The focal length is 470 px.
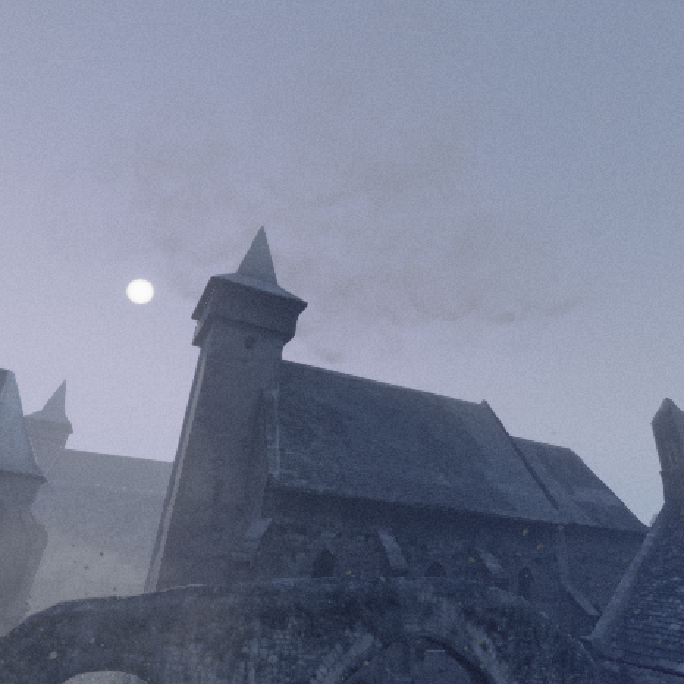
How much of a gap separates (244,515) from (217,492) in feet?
4.17

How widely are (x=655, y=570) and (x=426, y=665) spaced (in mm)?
9908

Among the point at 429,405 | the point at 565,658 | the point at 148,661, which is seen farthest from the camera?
the point at 429,405

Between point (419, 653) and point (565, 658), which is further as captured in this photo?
point (419, 653)

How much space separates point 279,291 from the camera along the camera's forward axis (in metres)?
21.6

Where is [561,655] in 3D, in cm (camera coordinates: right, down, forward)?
(593, 844, 1301)

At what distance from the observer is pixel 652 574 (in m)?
18.5

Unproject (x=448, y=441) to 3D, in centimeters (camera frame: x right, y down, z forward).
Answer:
(501, 465, 2217)

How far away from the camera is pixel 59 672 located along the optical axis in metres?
9.38

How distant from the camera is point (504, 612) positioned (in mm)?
12883

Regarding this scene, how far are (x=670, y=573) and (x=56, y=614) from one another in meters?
20.1

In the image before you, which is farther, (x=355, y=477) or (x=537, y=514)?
(x=537, y=514)

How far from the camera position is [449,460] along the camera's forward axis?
20943 millimetres

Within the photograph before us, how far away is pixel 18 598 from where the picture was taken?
19822mm

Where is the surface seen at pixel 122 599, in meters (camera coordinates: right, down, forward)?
(-4.56, 5.37, 10.25)

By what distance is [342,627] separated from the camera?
1141 cm

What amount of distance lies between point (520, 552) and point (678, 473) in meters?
8.56

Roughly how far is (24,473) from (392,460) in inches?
626

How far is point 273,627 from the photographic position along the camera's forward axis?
35.8 ft

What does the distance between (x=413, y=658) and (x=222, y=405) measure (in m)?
10.9

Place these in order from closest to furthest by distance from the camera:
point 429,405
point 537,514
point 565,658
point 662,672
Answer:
point 565,658
point 662,672
point 537,514
point 429,405

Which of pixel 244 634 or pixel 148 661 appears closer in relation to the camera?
pixel 148 661

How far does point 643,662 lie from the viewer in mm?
15611
